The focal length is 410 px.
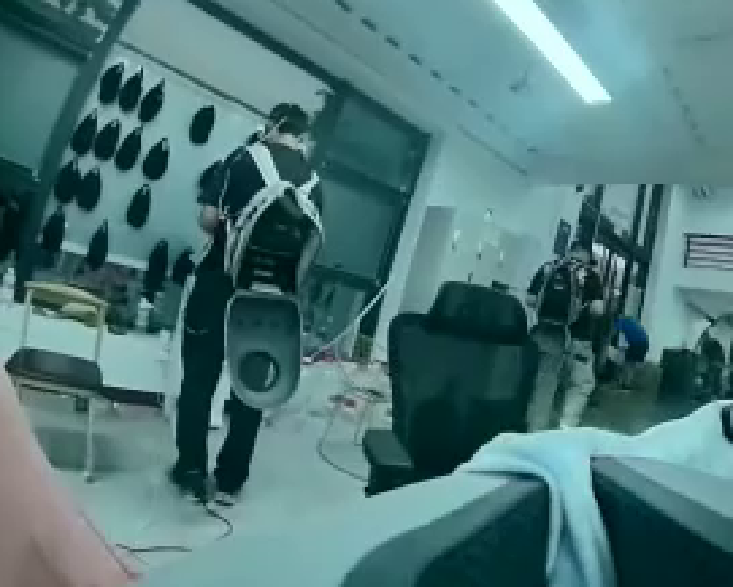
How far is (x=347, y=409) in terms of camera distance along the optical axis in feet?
9.49

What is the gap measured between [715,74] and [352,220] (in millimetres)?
2895

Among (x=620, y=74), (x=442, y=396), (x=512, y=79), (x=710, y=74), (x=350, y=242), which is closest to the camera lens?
(x=442, y=396)

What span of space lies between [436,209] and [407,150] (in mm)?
697

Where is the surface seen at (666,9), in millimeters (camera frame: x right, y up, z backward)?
(1388, 1514, -1391)

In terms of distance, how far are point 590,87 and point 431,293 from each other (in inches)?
74.15

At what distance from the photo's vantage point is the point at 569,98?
263.2 centimetres

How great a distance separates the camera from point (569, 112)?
9.268ft

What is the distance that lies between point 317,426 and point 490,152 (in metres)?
2.76

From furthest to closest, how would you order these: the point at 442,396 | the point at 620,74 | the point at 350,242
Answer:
the point at 350,242 → the point at 620,74 → the point at 442,396

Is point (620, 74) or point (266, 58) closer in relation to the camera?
point (620, 74)

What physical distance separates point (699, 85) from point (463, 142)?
208.1cm

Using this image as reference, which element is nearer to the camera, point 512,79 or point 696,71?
point 696,71

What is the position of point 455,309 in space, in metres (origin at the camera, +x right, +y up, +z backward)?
(0.265, -0.052, -1.253)

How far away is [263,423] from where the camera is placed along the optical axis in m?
2.74

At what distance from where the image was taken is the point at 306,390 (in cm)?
289.8

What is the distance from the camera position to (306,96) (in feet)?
10.21

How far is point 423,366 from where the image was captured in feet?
4.06

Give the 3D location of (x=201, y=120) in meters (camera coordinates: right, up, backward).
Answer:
(-1.186, 1.113, -2.839)

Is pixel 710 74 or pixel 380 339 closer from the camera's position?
pixel 710 74

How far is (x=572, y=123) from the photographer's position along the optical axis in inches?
116.33

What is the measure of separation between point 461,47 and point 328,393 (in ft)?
8.52

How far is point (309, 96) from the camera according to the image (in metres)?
3.13
